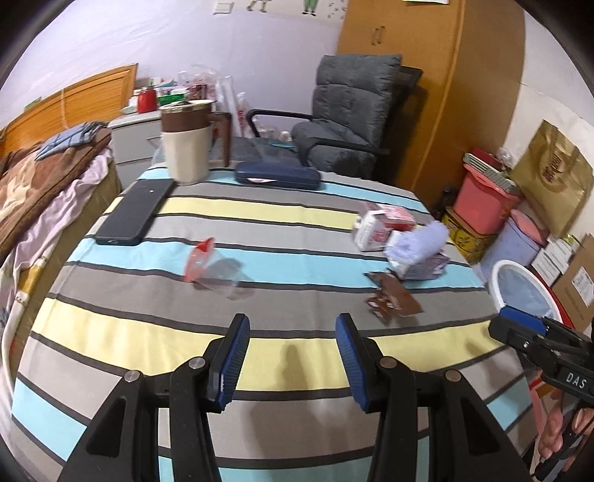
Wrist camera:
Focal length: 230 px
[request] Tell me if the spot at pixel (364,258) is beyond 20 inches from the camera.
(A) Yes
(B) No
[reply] (B)
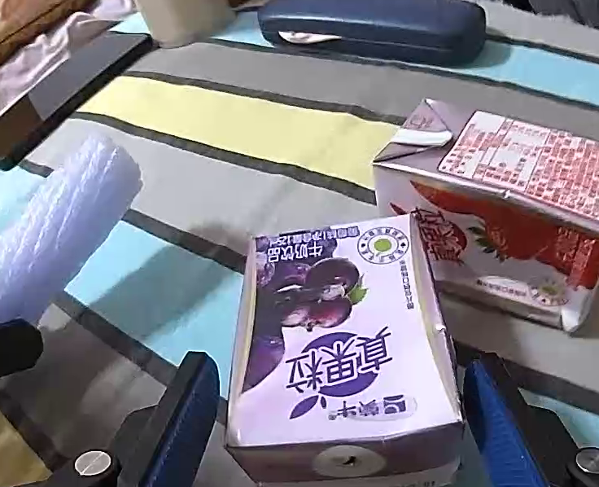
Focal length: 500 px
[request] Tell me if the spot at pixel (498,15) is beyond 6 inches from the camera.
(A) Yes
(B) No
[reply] (A)
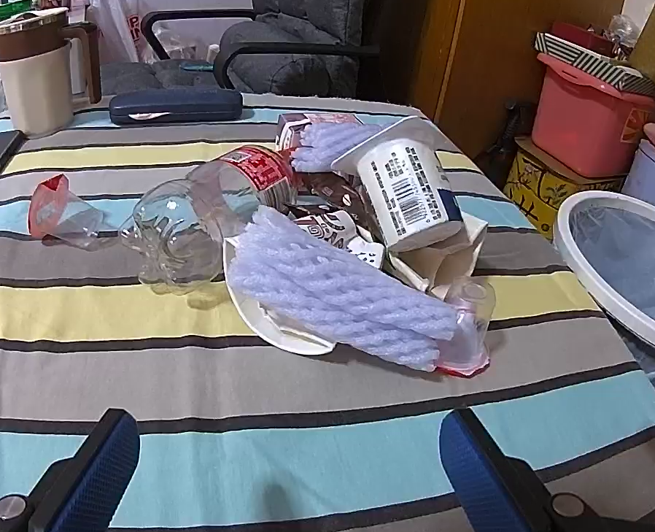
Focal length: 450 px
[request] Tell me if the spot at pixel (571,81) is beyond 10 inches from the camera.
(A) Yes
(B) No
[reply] (A)
